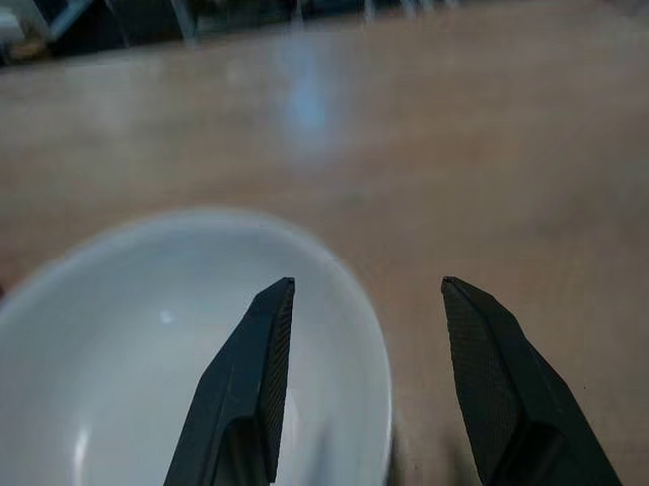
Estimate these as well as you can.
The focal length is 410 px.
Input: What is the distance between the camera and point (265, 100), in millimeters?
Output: It's about 307 mm away.
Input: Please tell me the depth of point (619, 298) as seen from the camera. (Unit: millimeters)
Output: Maybe 162 mm.
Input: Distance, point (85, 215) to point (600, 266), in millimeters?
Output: Estimated: 261 mm.
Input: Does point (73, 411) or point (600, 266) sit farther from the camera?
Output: Point (600, 266) is further.
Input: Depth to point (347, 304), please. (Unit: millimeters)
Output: That's 123 mm.
